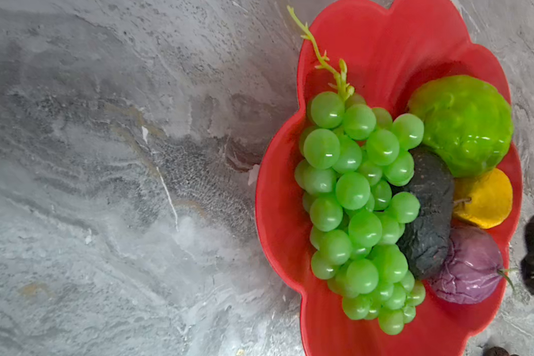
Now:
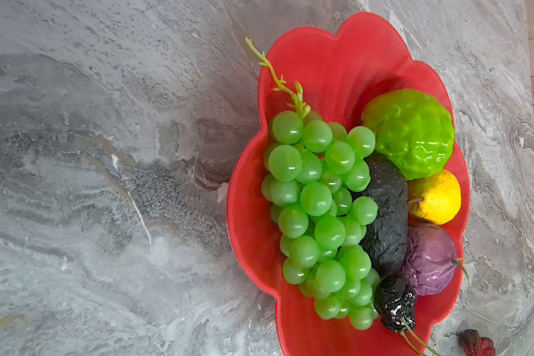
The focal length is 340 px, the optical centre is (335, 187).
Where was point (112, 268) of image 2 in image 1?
[136, 245]
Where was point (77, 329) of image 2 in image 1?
[98, 304]
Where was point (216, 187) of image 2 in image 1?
[248, 168]
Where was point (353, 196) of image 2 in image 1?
[393, 191]
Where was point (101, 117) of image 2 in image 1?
[133, 86]
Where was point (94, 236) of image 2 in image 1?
[119, 210]
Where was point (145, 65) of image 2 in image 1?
[182, 33]
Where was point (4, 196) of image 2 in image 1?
[32, 162]
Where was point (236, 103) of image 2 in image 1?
[274, 80]
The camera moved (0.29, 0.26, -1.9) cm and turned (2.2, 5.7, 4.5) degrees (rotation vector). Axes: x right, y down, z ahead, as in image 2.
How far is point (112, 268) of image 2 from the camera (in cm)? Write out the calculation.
In image 1: (136, 245)
Lens distortion: small
Without the rotation = (136, 245) rotated by (-2.2, -5.7, -4.5) degrees = (92, 281)
Parallax in x = 92 − 112 = -20 px
Pixels from centre = 92 − 335 = -243 px
Depth = (focal length × move right − pixels from centre × move ahead) ÷ parallax = (340 × 0.29 − (-243) × (-1.9)) ÷ (-20) = (98.6 − 461.7) ÷ (-20) = -363.1 ÷ (-20) = 18.2 cm
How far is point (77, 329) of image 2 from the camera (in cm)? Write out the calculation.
In image 1: (98, 304)
Lens distortion: small, but non-square pixels can throw off triangulation
Depth ≈ 16.8 cm
